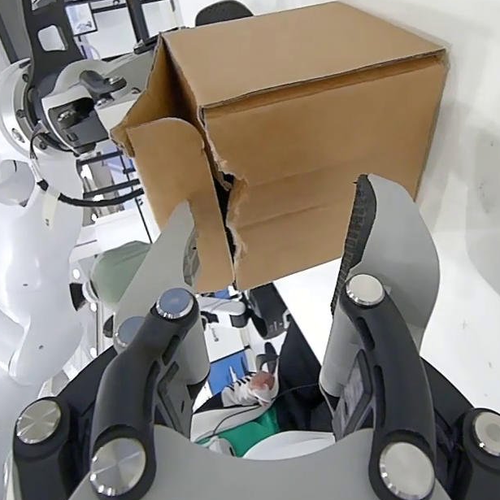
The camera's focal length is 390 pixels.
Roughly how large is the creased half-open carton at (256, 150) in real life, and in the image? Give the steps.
Actual span ≈ 10.2 cm
Edge pixels: (138, 172), (434, 119)
Span in the image = √((434 - 138)² + (172 - 119)²) = 301 px
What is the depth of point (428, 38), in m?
0.129
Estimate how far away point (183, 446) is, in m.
0.063
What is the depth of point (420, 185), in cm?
16.0
